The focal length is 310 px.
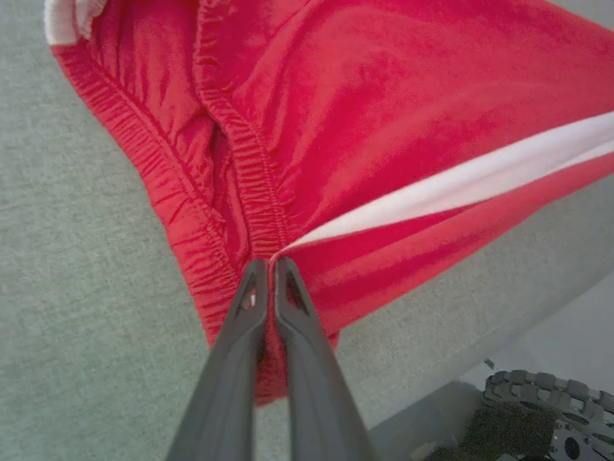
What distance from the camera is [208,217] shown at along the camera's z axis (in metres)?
0.124

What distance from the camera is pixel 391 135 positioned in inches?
6.45

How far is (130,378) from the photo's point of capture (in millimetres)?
116

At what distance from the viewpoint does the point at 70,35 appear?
121 mm

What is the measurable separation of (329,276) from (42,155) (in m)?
0.129

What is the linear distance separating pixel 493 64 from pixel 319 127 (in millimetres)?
129

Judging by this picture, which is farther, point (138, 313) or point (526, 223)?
point (526, 223)

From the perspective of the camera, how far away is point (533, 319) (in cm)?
20.9

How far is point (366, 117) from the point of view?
16.7 centimetres

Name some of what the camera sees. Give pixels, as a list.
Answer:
- dark roller wheel [572,410]

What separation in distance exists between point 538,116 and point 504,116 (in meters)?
0.022

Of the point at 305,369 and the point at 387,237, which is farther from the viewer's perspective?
the point at 387,237

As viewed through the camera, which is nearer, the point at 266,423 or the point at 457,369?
the point at 266,423

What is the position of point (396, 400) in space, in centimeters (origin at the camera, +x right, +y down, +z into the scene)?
(4.7, 8.9, 16.3)

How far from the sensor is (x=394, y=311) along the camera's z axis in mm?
168

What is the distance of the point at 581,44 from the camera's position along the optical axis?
21.1 centimetres

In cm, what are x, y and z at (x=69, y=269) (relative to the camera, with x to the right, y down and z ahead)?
(-9.3, 1.5, 11.5)

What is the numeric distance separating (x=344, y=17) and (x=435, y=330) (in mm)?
184
